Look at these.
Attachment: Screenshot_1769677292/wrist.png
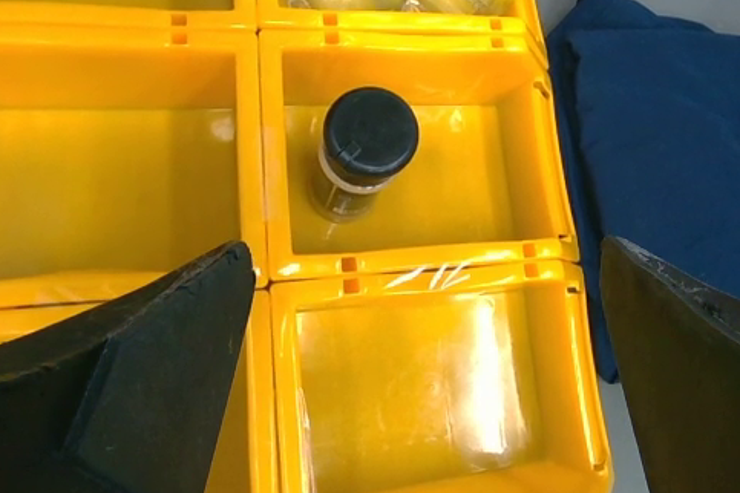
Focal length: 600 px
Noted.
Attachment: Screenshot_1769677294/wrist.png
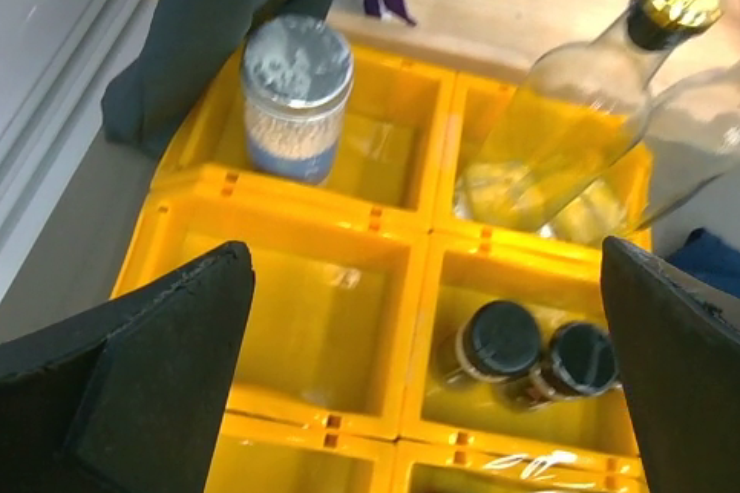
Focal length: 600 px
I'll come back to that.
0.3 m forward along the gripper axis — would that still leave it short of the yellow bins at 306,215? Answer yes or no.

No

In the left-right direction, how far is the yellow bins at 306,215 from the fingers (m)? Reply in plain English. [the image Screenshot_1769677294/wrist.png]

Roughly 0.070 m to the left.

